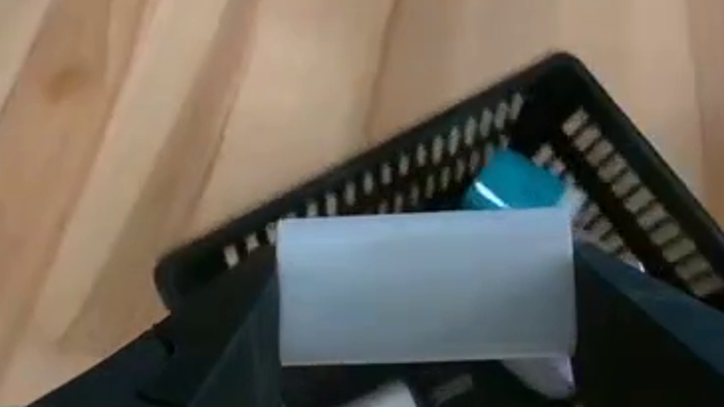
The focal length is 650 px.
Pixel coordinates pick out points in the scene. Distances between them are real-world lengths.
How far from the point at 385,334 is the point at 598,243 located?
0.159 meters

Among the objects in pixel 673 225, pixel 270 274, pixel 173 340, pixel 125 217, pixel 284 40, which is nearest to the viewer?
pixel 173 340

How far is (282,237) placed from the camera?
0.339ft

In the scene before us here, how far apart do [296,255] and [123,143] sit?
0.169m

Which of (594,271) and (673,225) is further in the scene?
(673,225)

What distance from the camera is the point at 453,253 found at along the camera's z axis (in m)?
0.100

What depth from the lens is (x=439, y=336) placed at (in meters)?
0.100

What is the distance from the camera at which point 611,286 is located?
3.40 inches

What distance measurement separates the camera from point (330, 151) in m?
0.255

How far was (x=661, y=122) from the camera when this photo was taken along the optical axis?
27.6 cm

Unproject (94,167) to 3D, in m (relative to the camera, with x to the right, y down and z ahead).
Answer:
(-0.100, -0.014, 0.242)

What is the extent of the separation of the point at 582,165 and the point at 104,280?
173 mm

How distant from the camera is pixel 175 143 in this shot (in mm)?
249

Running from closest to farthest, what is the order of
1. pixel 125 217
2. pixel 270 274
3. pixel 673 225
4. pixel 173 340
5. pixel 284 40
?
1. pixel 173 340
2. pixel 270 274
3. pixel 673 225
4. pixel 125 217
5. pixel 284 40

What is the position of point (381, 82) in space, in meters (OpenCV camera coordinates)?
(0.008, -0.051, 0.269)

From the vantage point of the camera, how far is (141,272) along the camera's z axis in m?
0.230

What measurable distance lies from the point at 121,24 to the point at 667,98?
23.7 centimetres

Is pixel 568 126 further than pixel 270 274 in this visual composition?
Yes

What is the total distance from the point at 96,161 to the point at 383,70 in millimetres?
120

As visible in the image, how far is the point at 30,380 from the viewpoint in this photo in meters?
0.213

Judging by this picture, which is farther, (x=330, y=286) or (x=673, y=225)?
(x=673, y=225)

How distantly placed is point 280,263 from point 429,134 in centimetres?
11.5

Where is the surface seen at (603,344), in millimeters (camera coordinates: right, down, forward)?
(33, 19, 88)
